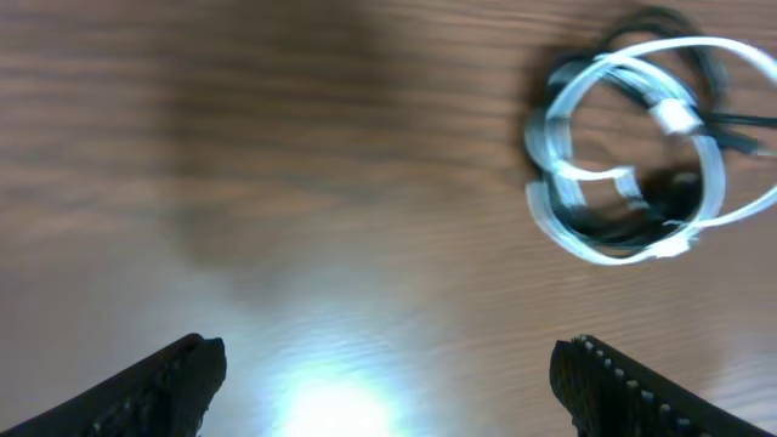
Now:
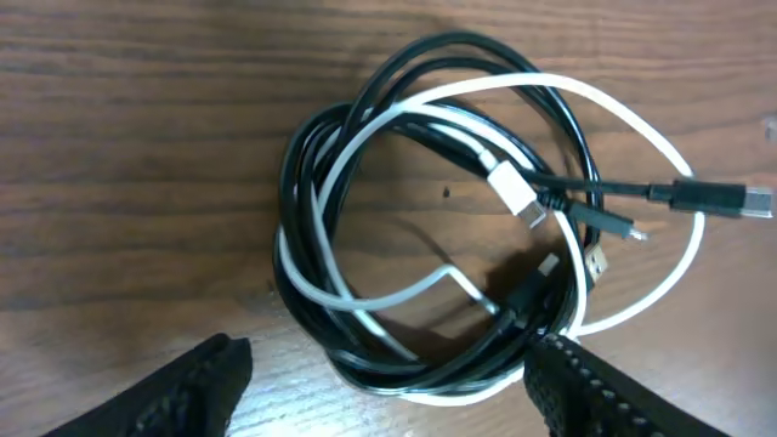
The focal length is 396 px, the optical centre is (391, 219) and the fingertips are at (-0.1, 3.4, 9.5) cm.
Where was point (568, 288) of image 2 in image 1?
[702, 191]
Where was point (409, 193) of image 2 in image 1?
[595, 118]
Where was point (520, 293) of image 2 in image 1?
[666, 193]
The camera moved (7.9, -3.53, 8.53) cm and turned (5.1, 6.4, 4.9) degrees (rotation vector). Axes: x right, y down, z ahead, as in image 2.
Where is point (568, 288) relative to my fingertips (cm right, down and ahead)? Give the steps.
Same point in image 1: (702, 191)
Lens distortion: small
Corrected for the turn = (702, 191) rotated by (-5.1, -6.4, -4.9) degrees = (633, 205)
Disparity in y = 205 − 288 = -83 px
Pixels from centre = 205 − 219 = -14 px
Depth = (focal length × move down − pixels from centre × move ahead) ÷ disparity = (396 × (-3.53) − (-14) × 8.53) ÷ (-83) = (-1397.88 − (-119.42)) ÷ (-83) = -1278.46 ÷ (-83) = 15.4 cm
Right of the camera = (x − centre x) × depth ÷ focal length = (568 − 391) × 15.4 ÷ 396 = 6.9 cm
Down from the camera = (y − centre y) × depth ÷ focal length = (288 − 219) × 15.4 ÷ 396 = 2.7 cm
From the fingertips = (right, down, depth) − fingertips = (6.9, 2.7, 15.4) − (-0.1, 3.4, 9.5) = (7.0, -0.7, 5.9) cm
Between the fingers? no
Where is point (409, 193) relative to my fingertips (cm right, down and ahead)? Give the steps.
Same point in image 1: (595, 118)
Lens distortion: small
Corrected for the turn = (595, 118) rotated by (-5.1, -6.4, -4.9) degrees = (531, 145)
Disparity in x = 531 − 409 = 122 px
Pixels from centre = 531 − 391 = 140 px
Depth = (focal length × move right − pixels from centre × move ahead) ÷ disparity = (396 × 7.9 − 140 × 8.53) ÷ 122 = (3128.4 − 1194.2) ÷ 122 = 1934.2 ÷ 122 = 15.9 cm
Right of the camera = (x − centre x) × depth ÷ focal length = (409 − 391) × 15.9 ÷ 396 = 0.7 cm
Down from the camera = (y − centre y) × depth ÷ focal length = (193 − 219) × 15.9 ÷ 396 = -1.0 cm
From the fingertips = (right, down, depth) − fingertips = (0.7, -1.0, 15.9) − (-0.1, 3.4, 9.5) = (0.8, -4.4, 6.4) cm
Between the fingers? no
